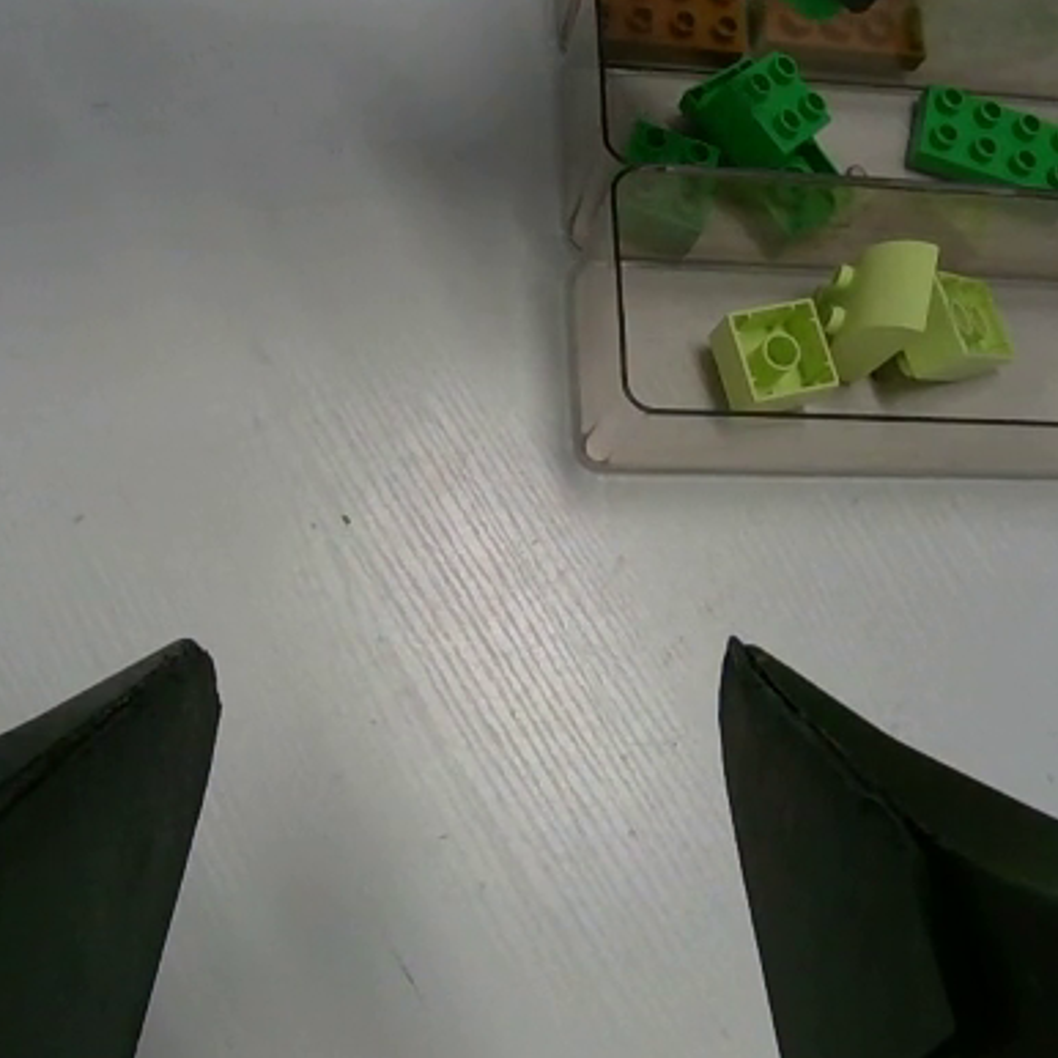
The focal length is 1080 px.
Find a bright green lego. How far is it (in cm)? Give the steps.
Position in the image: (774, 357)
Edge pixels: (719, 374), (826, 339)
Span in pixels = √((826 - 719)² + (374 - 339)²) = 113 px
True span ≈ 3.8 cm
Depth = focal length · true span / span in pixels = 1080 · 3.8 / 113 = 36.3 cm
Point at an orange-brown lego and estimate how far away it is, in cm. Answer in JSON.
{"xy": [659, 20], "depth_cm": 39.4}
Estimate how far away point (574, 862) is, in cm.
33.5
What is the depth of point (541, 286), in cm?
37.5
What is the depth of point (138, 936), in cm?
12.0
